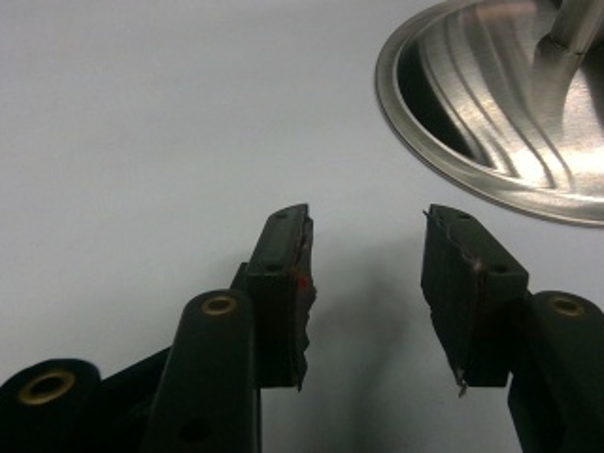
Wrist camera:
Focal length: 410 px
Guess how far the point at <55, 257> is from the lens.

13.9 cm

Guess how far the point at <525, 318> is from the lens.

6.0 cm

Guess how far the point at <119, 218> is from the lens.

14.6 cm

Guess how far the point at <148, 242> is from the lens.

13.9 cm

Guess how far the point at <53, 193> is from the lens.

15.6 cm

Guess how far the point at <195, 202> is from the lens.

14.7 cm

